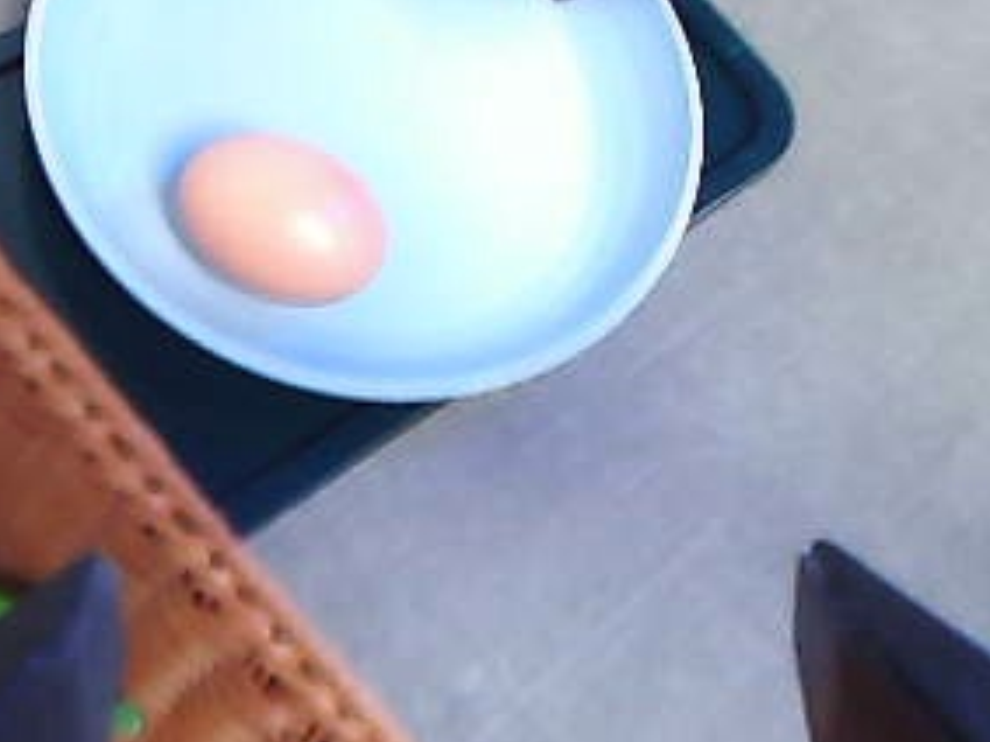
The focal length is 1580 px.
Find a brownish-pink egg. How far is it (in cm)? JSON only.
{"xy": [278, 218], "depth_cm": 43.9}
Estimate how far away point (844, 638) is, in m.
0.110
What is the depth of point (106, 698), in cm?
11.6
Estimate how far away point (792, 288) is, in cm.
51.1
